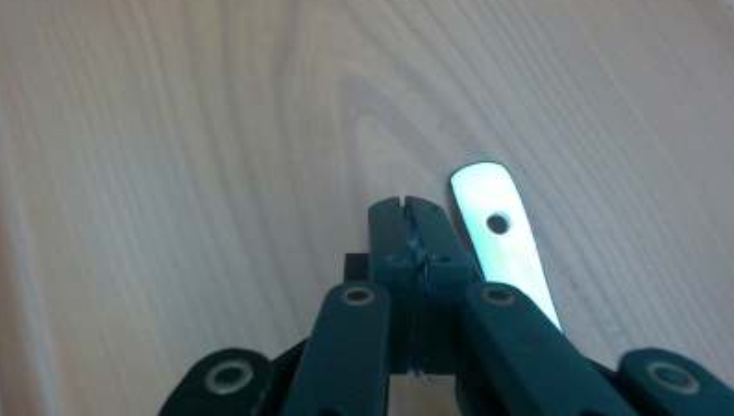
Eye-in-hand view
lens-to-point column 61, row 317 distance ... 0.136m
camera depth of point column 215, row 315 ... 0.127m
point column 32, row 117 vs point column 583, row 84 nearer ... Point column 583, row 84
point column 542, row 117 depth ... 0.122m
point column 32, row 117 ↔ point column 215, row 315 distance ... 0.108m
